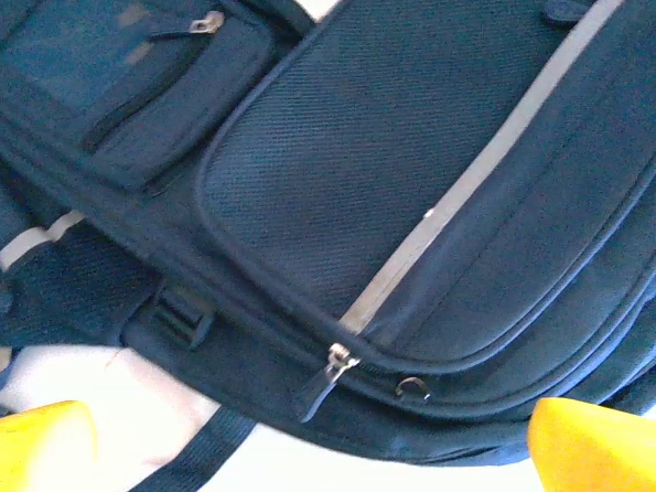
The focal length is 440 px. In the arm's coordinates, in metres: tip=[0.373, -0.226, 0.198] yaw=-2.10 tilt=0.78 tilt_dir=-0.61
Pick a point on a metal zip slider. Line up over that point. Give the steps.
Metal zip slider: pixel (311, 395)
Where the gripper would land: (293, 416)
Offset right in the image ≈ 0.007 m
Offset up in the image ≈ 0.009 m
Image right, in the arm's axes = (cos(yaw), sin(yaw)) = (cos(-2.10), sin(-2.10)) = (-0.505, -0.863)
Image up, in the arm's axes = (-sin(yaw), cos(yaw)) = (0.863, -0.505)
Move = offset right × image right + offset up × image up = 0.007 × (-0.505, -0.863) + 0.009 × (0.863, -0.505) = (0.004, -0.011) m
New position = tip + move = (0.373, -0.226) + (0.004, -0.011) = (0.377, -0.237) m
Length of the move = √(0.004² + (-0.011)²) = 0.012 m
Already lined up (within 0.02 m)? 0.012 < 0.02, so yes
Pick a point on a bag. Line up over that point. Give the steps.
Bag: pixel (402, 217)
Where the gripper would land: (293, 416)
Offset right in the image ≈ 0.045 m
Offset up in the image ≈ 0.078 m
Image right, in the arm's axes = (cos(yaw), sin(yaw)) = (cos(-2.10), sin(-2.10)) = (-0.505, -0.863)
Image up, in the arm's axes = (-sin(yaw), cos(yaw)) = (0.863, -0.505)
Move = offset right × image right + offset up × image up = 0.045 × (-0.505, -0.863) + 0.078 × (0.863, -0.505) = (0.045, -0.078) m
New position = tip + move = (0.373, -0.226) + (0.045, -0.078) = (0.418, -0.304) m
Length of the move = √(0.045² + (-0.078)²) = 0.090 m
Already lined up (within 0.02 m)? 0.090 ≥ 0.02, so no
